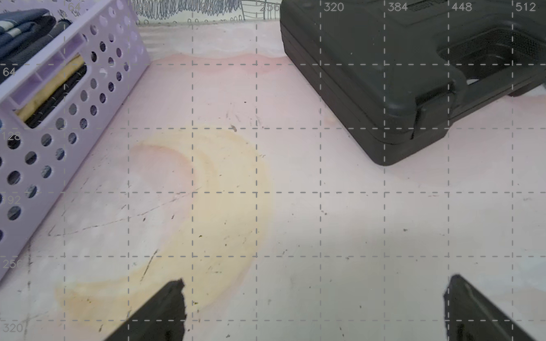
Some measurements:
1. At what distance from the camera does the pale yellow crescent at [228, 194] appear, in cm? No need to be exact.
23 centimeters
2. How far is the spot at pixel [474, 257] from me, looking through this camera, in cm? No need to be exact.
17 centimeters
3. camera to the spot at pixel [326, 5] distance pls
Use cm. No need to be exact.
26 centimeters
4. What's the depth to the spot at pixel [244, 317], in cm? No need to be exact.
18 centimeters
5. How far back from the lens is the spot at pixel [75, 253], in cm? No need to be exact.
22 centimeters
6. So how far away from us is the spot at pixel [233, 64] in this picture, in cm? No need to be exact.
32 centimeters
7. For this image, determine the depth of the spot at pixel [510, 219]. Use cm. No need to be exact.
18 centimeters
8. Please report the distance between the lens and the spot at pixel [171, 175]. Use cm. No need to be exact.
24 centimeters
